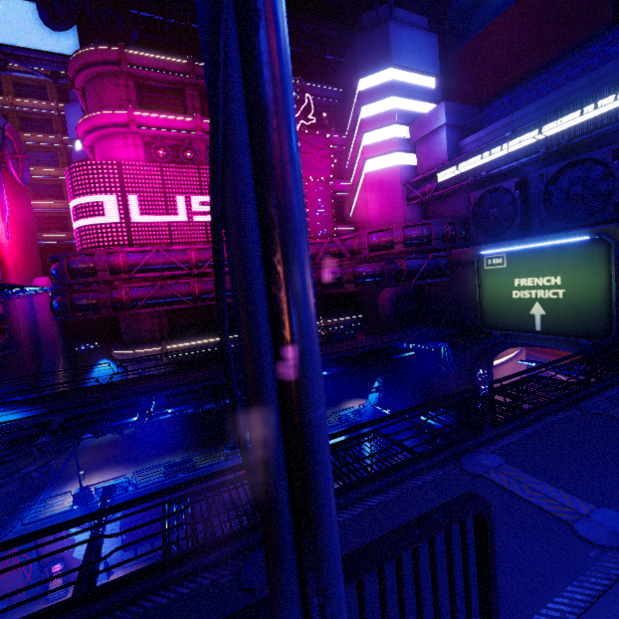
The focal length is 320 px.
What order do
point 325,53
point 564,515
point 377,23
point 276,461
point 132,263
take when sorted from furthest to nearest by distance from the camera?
point 325,53 > point 377,23 > point 132,263 > point 564,515 > point 276,461

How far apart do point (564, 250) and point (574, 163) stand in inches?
239

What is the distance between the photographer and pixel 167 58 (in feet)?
85.6

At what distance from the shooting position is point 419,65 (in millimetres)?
30367

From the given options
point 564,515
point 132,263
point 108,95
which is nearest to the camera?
point 564,515

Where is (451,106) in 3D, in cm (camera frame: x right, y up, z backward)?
(1170, 1667, -2617)

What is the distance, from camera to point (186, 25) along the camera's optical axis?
3292 cm

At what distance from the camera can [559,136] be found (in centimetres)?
1821

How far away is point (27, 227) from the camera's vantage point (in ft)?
113

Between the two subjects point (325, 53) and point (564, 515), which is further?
point (325, 53)

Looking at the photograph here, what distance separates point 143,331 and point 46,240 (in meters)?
32.9

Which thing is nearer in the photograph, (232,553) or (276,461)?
(276,461)

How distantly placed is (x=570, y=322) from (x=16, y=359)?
43.1 meters

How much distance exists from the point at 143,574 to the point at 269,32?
6930 millimetres

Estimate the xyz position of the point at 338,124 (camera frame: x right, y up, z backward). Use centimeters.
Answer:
(313, 1954, -3374)

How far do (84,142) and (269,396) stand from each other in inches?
1382

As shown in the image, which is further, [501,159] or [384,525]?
[501,159]

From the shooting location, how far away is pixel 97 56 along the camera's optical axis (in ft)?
80.4

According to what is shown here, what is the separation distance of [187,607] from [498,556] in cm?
470

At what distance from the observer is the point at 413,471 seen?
708 cm

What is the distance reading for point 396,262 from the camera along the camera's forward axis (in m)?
23.1

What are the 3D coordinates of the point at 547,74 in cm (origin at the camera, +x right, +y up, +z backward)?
(1864, 1838, -2478)

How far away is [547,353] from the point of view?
58.1 meters
